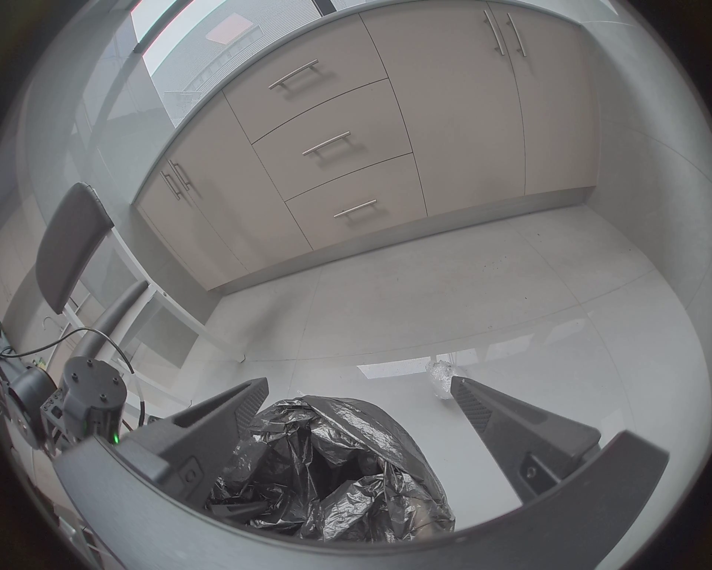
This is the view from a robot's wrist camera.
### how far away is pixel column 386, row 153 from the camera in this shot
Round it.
It's roughly 50 centimetres from the lens.

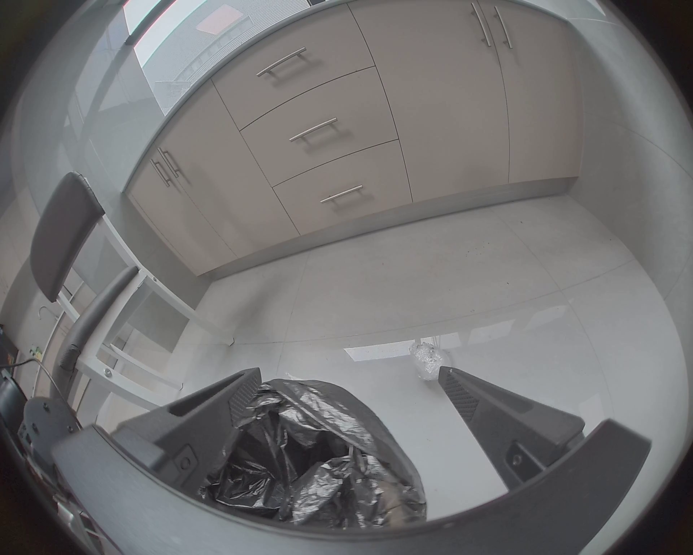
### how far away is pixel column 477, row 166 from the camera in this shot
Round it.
It's roughly 49 centimetres from the lens.

